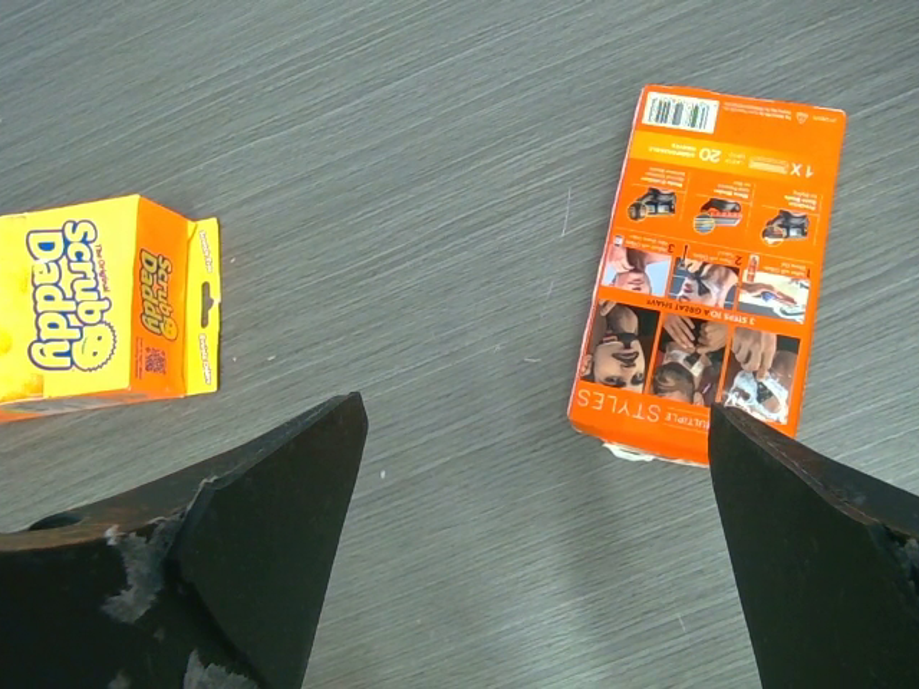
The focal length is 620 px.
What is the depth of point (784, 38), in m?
0.337
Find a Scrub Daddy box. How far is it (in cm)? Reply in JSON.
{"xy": [78, 286], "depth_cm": 31.4}
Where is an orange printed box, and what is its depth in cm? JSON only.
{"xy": [708, 280], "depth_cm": 29.1}
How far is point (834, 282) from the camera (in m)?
0.307
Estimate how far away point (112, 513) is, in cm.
7.9
